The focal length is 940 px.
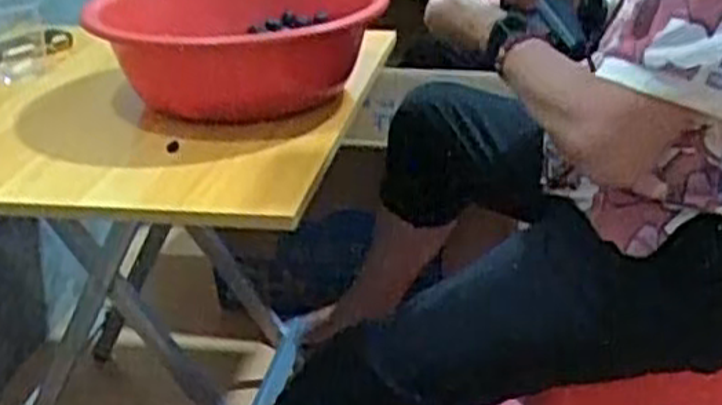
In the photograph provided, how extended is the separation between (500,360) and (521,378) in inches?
1.40

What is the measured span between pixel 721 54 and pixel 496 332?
13.94 inches

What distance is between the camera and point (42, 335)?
148.2cm

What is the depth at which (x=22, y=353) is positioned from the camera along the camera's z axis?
1.44m

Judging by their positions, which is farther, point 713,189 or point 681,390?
point 681,390

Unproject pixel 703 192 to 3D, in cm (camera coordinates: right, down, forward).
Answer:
(32.0, -1.0, 86.6)

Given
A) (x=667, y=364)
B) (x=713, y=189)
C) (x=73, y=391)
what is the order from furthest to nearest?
(x=73, y=391) → (x=667, y=364) → (x=713, y=189)

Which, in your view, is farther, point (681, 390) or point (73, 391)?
point (73, 391)

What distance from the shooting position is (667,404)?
3.338 ft

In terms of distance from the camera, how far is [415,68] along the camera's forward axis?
5.498 feet

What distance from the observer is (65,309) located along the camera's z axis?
1.54 meters

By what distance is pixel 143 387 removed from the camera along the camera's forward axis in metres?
1.42

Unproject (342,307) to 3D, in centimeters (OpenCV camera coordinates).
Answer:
(-3.0, 17.1, 153.0)

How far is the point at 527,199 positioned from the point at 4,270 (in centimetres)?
74.8

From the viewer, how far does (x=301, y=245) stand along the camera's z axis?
1.42 m

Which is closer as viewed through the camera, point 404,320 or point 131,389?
point 404,320

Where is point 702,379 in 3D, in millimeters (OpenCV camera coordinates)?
(356, 185, 973)

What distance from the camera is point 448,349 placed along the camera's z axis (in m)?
0.97

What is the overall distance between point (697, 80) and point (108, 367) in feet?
3.21

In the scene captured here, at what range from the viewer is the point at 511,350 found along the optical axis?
0.96 m

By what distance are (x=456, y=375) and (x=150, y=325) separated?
0.40 m

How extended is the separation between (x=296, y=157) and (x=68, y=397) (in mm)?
613

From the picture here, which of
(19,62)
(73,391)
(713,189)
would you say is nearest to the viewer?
(713,189)
